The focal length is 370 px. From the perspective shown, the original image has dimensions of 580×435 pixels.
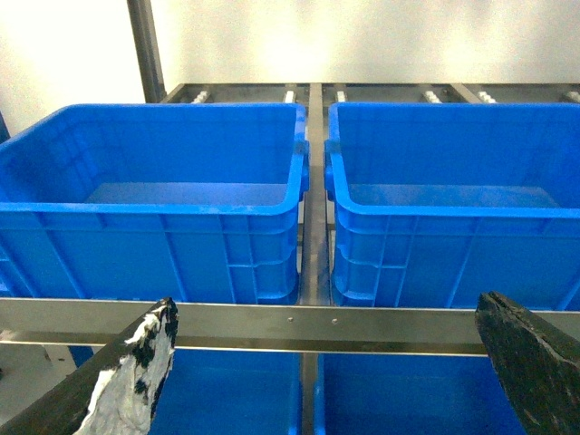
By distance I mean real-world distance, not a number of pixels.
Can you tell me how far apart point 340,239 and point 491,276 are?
0.178 metres

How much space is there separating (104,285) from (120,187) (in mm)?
303

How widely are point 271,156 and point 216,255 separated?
302 millimetres

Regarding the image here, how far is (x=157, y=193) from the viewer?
2.230 ft

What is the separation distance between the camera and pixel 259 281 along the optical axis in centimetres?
43.4

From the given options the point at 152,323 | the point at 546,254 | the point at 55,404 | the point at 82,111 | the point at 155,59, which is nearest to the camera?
the point at 55,404

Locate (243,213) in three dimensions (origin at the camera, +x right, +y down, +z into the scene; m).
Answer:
(-0.053, -0.012, 0.362)

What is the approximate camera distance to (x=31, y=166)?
55.4cm

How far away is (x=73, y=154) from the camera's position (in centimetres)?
64.3

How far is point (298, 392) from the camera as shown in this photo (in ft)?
2.481

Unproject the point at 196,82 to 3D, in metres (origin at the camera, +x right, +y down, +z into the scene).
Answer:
(-0.334, -0.475, 1.205)

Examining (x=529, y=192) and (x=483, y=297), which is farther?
(x=529, y=192)

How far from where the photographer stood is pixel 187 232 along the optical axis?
389 millimetres

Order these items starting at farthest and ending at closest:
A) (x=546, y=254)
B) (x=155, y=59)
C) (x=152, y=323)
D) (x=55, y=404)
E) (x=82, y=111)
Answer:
(x=155, y=59), (x=82, y=111), (x=546, y=254), (x=152, y=323), (x=55, y=404)

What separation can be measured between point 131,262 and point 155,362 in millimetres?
371

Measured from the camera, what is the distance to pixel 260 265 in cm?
41.8

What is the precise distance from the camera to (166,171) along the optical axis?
0.691 m

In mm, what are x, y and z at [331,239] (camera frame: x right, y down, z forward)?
(52, 21, 559)

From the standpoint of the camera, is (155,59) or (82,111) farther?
(155,59)

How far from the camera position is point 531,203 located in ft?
2.114

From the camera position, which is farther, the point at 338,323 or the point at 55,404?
the point at 338,323

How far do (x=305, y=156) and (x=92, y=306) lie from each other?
33.5 cm

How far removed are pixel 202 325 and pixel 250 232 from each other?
0.171 m
